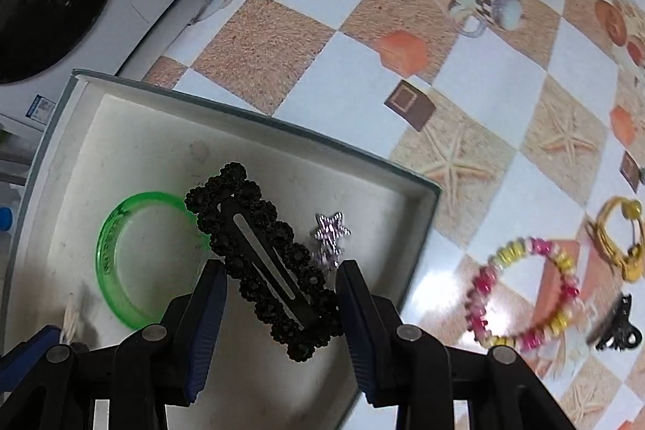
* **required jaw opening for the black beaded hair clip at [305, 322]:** 26 mm
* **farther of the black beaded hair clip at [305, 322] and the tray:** the tray
